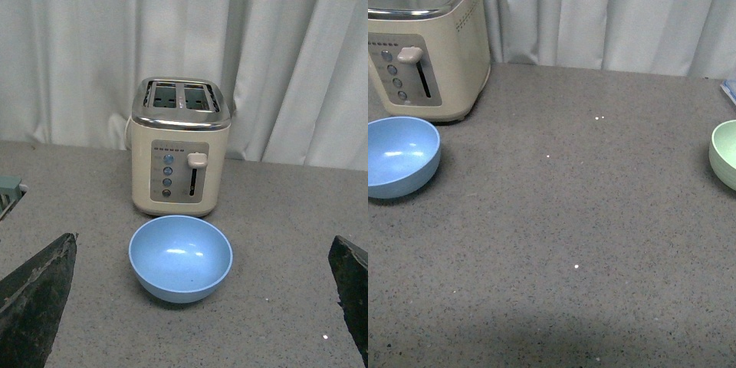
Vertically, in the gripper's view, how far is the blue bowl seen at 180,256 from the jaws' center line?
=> Estimate: 9.8 in down.
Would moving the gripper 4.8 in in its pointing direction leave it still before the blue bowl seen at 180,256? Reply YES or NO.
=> YES
